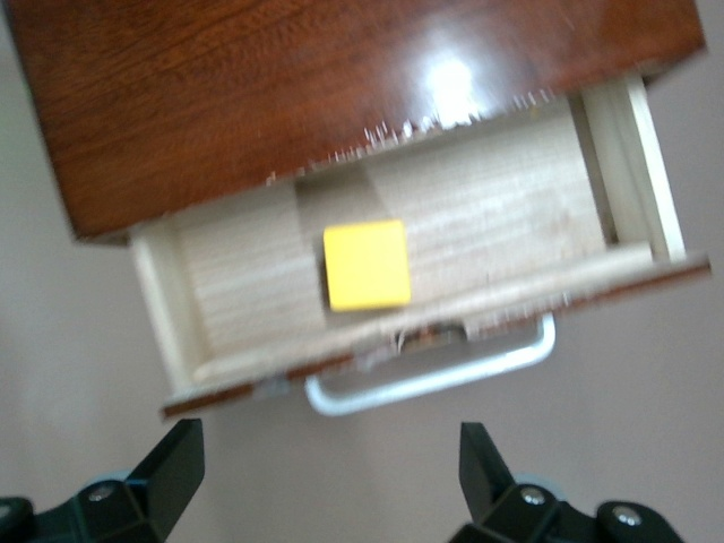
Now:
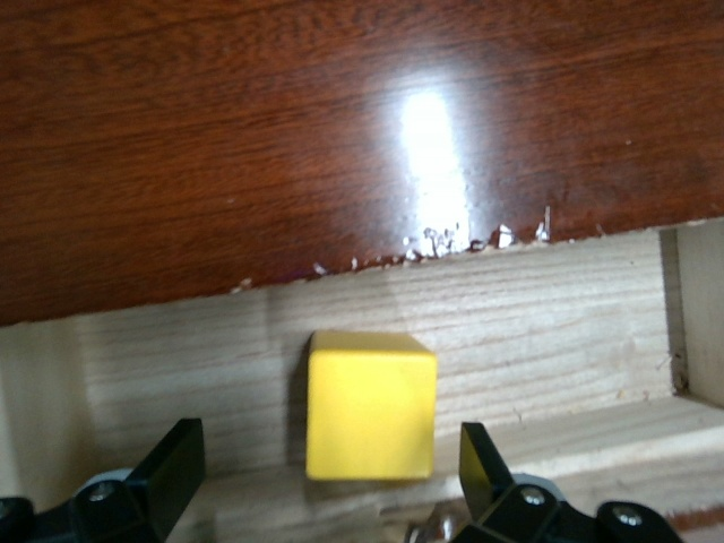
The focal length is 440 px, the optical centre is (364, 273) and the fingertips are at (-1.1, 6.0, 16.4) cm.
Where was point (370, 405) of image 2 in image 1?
[364, 258]
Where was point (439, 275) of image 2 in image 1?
[412, 181]
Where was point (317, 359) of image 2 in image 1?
[328, 234]
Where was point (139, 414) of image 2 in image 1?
[229, 302]
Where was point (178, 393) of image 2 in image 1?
[250, 285]
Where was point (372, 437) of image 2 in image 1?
[368, 278]
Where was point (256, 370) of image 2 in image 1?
[298, 264]
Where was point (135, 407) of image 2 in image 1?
[226, 298]
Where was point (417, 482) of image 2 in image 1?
[405, 308]
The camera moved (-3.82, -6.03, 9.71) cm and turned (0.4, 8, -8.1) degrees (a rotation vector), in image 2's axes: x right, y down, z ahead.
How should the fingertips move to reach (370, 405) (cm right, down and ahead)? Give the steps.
Match in image 1: (364, 258)
Lens distortion: small
Without the rotation = (364, 258) rotated by (-0.4, -8, 8.1) degrees = (304, 257)
Parallax in y = 257 - 405 = -148 px
Pixels from centre = 257 - 273 = -16 px
Depth = (focal length * move down - pixels from centre * move ahead) / parallax = (440 * (-6.03) - (-16) * 9.71) / (-148) = (-2653.2 - (-155.36)) / (-148) = -2497.84 / (-148) = 16.9 cm
Right of the camera = (x - centre x) * depth / focal length = (370 - 364) * 16.9 / 440 = 0.2 cm
Down from the camera = (y - centre y) * depth / focal length = (405 - 273) * 16.9 / 440 = 5.1 cm
Offset = (right, down, depth) - fingertips = (0.2, 5.1, 16.9) - (-1.1, 6.0, 16.4) = (1.3, -0.9, 0.5) cm
Between the fingers? maybe
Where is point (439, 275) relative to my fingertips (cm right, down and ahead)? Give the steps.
Match in image 1: (412, 181)
Lens distortion: small
Without the rotation = (412, 181) rotated by (-0.4, -8, 8.1) degrees = (363, 188)
Parallax in y = 188 - 275 = -87 px
Pixels from centre = 188 - 273 = -85 px
Depth = (focal length * move down - pixels from centre * move ahead) / parallax = (440 * (-6.03) - (-85) * 9.71) / (-87) = (-2653.2 - (-825.35)) / (-87) = -1827.85 / (-87) = 21.0 cm
Right of the camera = (x - centre x) * depth / focal length = (439 - 364) * 21.0 / 440 = 3.6 cm
Down from the camera = (y - centre y) * depth / focal length = (275 - 273) * 21.0 / 440 = 0.1 cm
Offset = (right, down, depth) - fingertips = (3.6, 0.1, 21.0) - (-1.1, 6.0, 16.4) = (4.7, -5.9, 4.6) cm
Between the fingers? no
